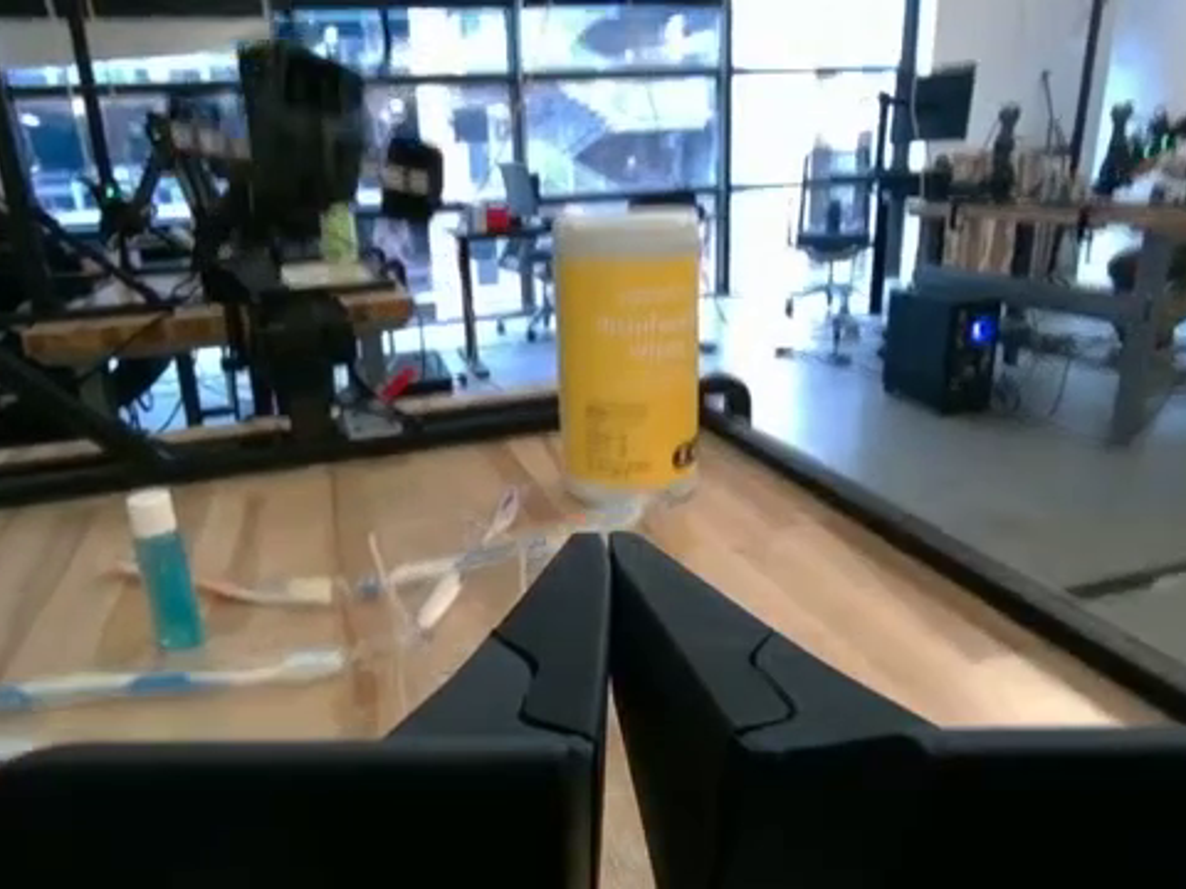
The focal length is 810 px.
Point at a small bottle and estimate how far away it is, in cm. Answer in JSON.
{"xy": [154, 522], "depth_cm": 42.6}
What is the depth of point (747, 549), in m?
0.53
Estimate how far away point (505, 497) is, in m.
0.64
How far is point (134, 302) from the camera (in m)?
1.72
